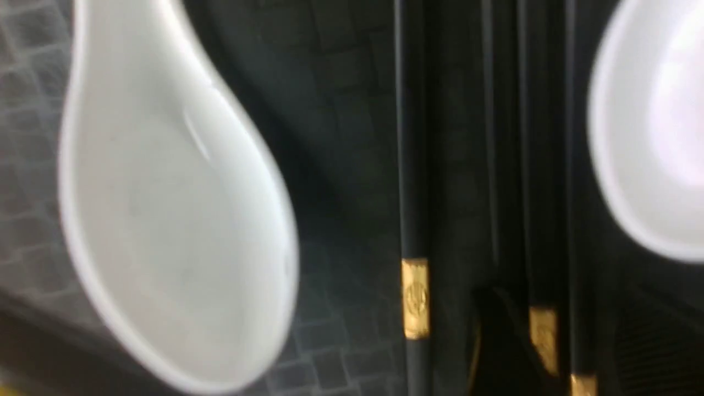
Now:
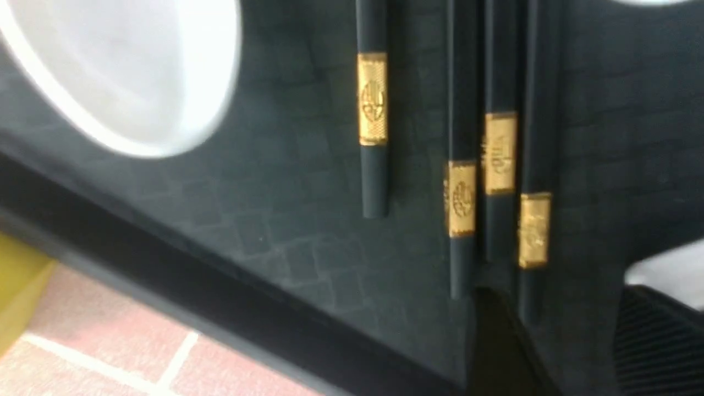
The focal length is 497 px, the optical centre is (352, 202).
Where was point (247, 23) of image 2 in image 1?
[301, 232]
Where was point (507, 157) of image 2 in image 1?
[550, 344]
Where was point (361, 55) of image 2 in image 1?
[404, 260]
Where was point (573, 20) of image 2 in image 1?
[602, 218]
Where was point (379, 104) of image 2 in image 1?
[422, 301]
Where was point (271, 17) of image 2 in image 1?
[322, 227]
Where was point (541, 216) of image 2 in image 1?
[590, 393]
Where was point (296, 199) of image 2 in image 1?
[346, 382]
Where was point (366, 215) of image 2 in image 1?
out of view
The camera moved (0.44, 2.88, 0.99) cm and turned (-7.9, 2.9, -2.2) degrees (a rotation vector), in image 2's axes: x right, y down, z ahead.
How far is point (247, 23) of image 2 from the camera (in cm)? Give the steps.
Same point in image 1: (301, 232)
Lens distortion: small
Without the rotation = (301, 232) rotated by (7.9, -2.9, 2.2) degrees = (275, 161)
Disparity in y = 161 - 23 = 138 px
Pixels from centre = 161 - 202 = -41 px
Depth = (focal length × move down - pixels from centre × move ahead) / disparity = (497 × 2.88 - (-41) × 0.99) / 138 = (1431.36 - (-40.59)) / 138 = 1471.95 / 138 = 10.7 cm
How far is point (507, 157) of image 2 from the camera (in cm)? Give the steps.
Same point in image 1: (550, 344)
Lens distortion: small
Without the rotation = (550, 344) rotated by (7.9, -2.9, 2.2) degrees = (512, 277)
Disparity in y = 277 - 157 = 120 px
Pixels from centre = 277 - 202 = 75 px
Depth = (focal length × move down - pixels from centre × move ahead) / disparity = (497 × 2.88 - 75 × 0.99) / 120 = (1431.36 - 74.25) / 120 = 1357.11 / 120 = 11.3 cm
